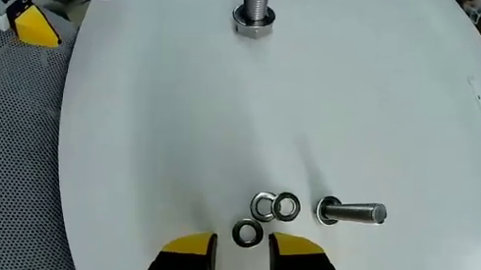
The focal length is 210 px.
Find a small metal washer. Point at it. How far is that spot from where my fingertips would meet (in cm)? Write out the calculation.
Where the fingertips would meet: at (250, 229), depth ≈ 12.8 cm
Small metal washer: at (245, 223), depth ≈ 12.7 cm
Forward = object depth − fingertip depth = 12.7 − 12.8 = -0.1 cm
Right of the fingertips ≈ -0.4 cm
Down from the fingertips ≈ -0.5 cm
Straight-line distance = √(forward² + right² + down²) = √((-0.1)² + (-0.4)² + (-0.5)²) = 0.6 cm
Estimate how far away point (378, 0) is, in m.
0.20
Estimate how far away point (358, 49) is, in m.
0.17
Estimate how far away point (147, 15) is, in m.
0.18
